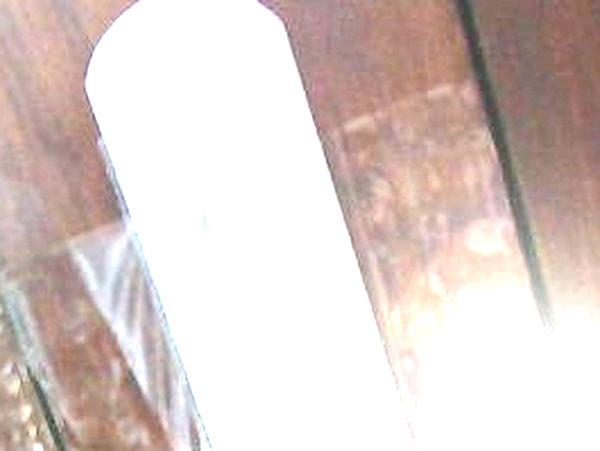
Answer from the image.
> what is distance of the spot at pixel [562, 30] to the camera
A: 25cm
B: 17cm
B
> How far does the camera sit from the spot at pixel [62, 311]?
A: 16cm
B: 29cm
A
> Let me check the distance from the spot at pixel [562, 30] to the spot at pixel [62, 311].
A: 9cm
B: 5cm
A
